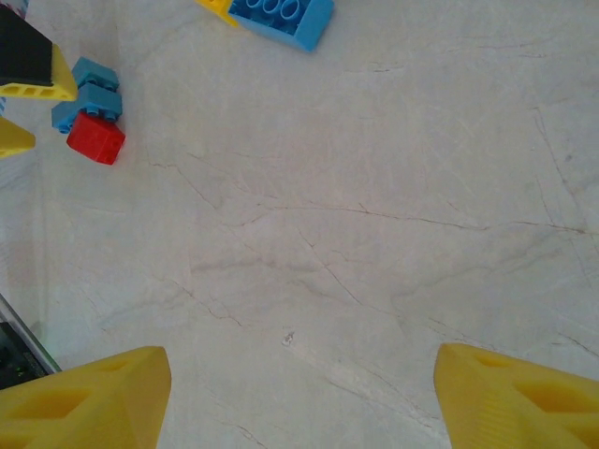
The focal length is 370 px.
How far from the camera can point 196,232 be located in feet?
0.904

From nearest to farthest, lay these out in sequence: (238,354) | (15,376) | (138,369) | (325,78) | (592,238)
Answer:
(138,369) < (592,238) < (325,78) < (238,354) < (15,376)

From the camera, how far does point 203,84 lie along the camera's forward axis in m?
0.282

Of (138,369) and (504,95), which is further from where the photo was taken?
(504,95)

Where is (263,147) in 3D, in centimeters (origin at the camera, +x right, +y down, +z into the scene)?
(-2.1, -5.3, 24.7)

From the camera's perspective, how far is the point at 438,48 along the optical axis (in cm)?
19.0

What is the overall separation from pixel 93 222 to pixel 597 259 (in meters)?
0.378

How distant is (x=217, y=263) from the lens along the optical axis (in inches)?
10.30

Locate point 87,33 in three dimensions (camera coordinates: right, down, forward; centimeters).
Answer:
(-21.9, -20.3, 38.3)

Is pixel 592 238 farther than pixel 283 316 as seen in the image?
No

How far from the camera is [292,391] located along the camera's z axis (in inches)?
8.73

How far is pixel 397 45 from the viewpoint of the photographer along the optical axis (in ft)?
0.662

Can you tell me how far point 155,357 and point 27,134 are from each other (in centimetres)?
36.8

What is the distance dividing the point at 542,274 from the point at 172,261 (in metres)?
0.241

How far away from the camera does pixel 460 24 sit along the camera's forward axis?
0.605 feet

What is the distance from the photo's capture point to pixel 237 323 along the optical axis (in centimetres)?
24.8

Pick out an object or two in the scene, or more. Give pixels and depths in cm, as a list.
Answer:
- blue brick [281,17]: 22.9 cm

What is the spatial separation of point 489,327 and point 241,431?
169mm
